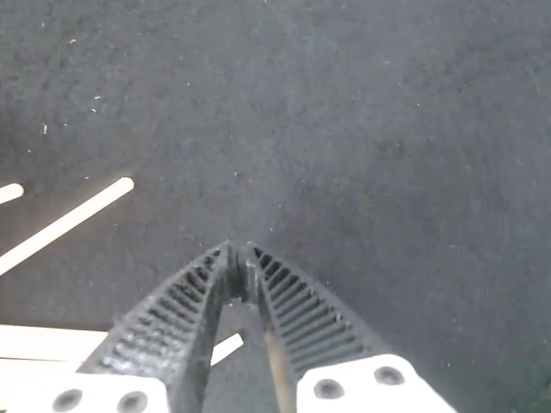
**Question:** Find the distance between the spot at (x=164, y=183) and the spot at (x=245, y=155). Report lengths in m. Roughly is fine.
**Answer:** Roughly 0.04 m.

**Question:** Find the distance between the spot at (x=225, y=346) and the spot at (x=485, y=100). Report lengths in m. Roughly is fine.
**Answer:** Roughly 0.14 m.

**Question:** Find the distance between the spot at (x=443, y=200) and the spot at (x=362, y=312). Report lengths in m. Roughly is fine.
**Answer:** Roughly 0.05 m.

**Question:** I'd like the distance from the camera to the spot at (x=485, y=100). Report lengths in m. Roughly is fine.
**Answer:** Roughly 0.16 m.

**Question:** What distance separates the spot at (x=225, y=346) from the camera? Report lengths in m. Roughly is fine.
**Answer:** Roughly 0.15 m.

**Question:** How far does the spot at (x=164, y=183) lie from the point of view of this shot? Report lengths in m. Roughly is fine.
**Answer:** Roughly 0.16 m.

